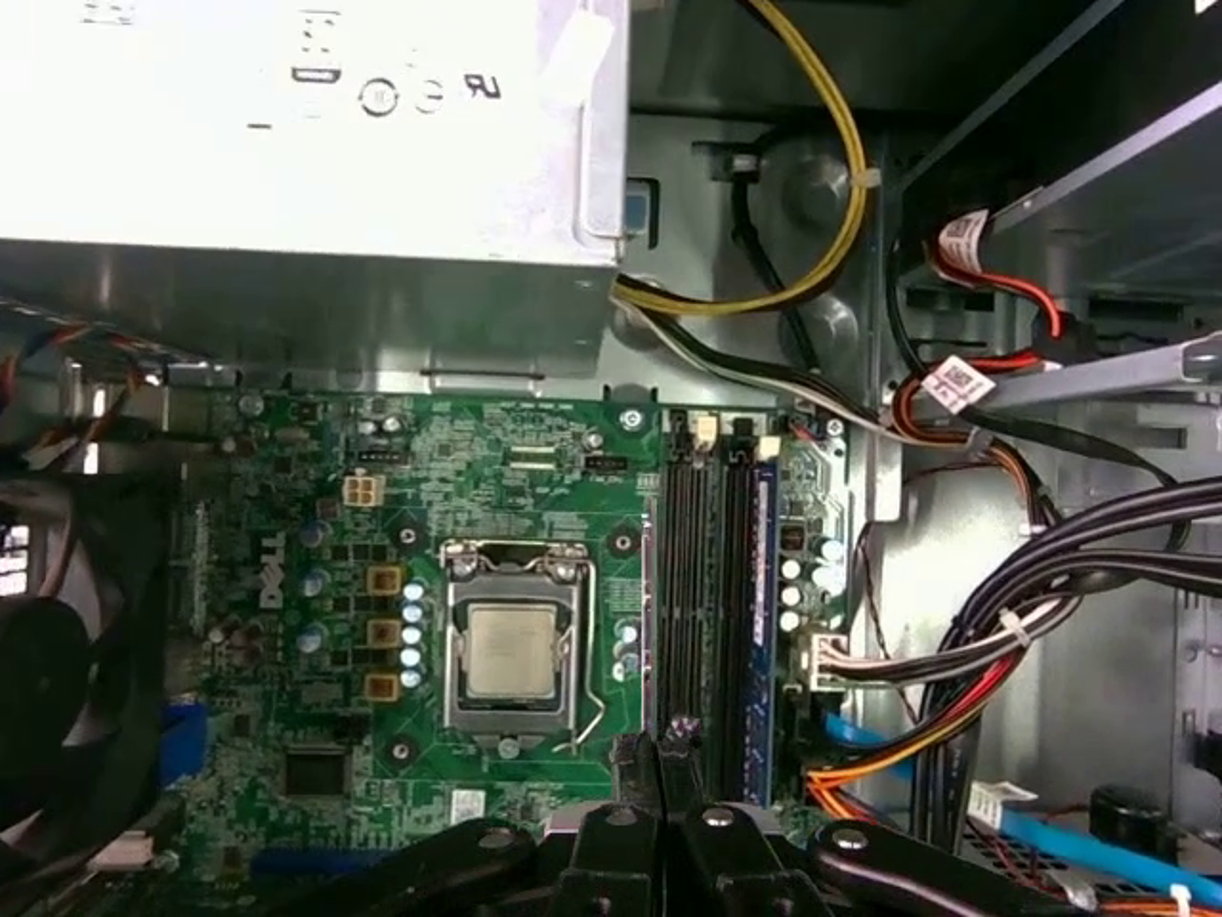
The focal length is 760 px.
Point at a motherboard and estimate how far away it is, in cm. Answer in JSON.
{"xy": [461, 591], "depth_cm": 25.9}
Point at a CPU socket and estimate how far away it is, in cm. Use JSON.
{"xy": [520, 597], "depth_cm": 26.0}
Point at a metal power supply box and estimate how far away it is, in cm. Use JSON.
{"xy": [350, 186], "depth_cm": 12.4}
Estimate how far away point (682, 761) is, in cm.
13.1
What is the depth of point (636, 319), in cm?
27.7
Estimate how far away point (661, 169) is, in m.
0.280
